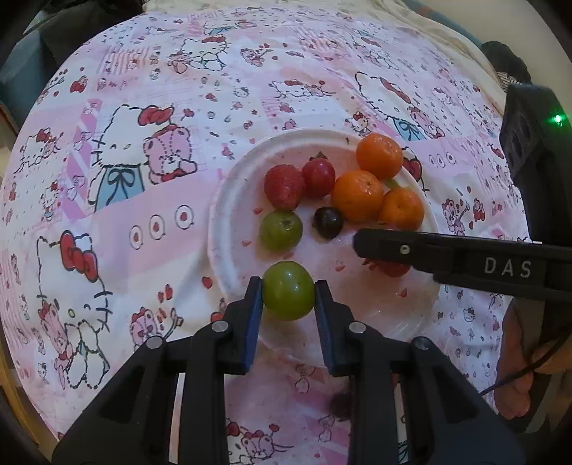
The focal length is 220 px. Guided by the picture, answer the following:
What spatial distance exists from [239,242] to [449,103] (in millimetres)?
460

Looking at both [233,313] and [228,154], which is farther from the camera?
[228,154]

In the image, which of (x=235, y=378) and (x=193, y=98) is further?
(x=193, y=98)

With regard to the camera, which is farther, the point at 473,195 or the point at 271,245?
the point at 473,195

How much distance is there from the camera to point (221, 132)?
0.18 metres

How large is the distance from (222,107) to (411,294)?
25.0 centimetres

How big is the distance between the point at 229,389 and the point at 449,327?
0.21m

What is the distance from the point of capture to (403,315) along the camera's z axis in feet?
0.49

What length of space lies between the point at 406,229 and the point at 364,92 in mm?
201

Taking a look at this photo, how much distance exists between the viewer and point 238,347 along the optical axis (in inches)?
2.75

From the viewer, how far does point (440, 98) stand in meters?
0.29

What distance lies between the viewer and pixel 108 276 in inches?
4.94

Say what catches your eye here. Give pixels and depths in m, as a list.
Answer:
- pink cartoon-cat cloth (143, 161): 0.150 m
- white plate (229, 218): 0.150 m
- cherry tomato (318, 177): 0.172 m
- green grape (281, 231): 0.147 m
- strawberry (284, 186): 0.155 m
- dark grape (328, 222): 0.170 m

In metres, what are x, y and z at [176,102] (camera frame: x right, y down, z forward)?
(-0.117, -0.134, 0.183)

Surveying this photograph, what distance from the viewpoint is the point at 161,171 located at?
151mm

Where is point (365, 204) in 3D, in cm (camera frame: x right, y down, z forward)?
(6.1, -2.0, 16.4)

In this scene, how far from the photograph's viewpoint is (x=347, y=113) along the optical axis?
0.719 feet

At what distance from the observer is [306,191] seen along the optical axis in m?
0.18
